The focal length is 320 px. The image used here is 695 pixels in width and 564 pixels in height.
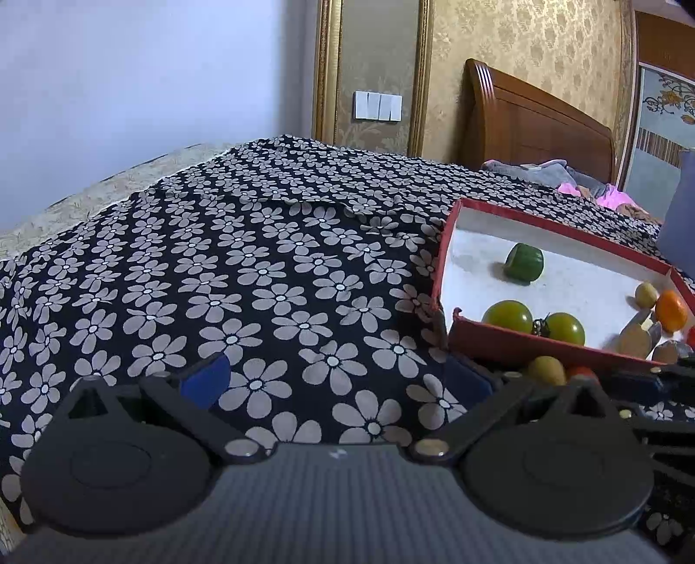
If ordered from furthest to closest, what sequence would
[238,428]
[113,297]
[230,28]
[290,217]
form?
[230,28] > [290,217] > [113,297] > [238,428]

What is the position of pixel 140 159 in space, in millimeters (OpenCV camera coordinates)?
(-538, -323, 726)

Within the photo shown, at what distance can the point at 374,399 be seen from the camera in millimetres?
147

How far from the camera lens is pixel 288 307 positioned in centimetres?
21.2

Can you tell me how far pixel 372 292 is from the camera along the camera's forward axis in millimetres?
229

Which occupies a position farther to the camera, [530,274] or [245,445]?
[530,274]

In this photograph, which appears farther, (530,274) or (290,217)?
(290,217)

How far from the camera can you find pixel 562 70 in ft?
3.97

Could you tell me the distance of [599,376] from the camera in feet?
0.49

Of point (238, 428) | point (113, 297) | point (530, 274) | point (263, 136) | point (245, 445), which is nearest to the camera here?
point (245, 445)

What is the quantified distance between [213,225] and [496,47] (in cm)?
141.5

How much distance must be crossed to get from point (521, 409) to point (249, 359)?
0.13 m

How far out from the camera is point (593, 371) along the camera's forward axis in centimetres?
14.8

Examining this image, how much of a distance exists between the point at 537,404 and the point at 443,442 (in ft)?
0.12

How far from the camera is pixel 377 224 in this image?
326 mm

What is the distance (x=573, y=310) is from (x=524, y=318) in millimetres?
101

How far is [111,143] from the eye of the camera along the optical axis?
659 mm

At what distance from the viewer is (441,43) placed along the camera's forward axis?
0.91 m

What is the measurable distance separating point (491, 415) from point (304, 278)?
0.19 meters

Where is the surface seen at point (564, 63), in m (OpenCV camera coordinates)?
(1.302, -1.224, 1.194)

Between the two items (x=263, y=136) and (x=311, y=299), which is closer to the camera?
(x=311, y=299)

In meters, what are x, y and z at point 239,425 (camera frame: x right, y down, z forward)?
(-0.043, 0.066, 0.128)

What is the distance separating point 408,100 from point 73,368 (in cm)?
110.8
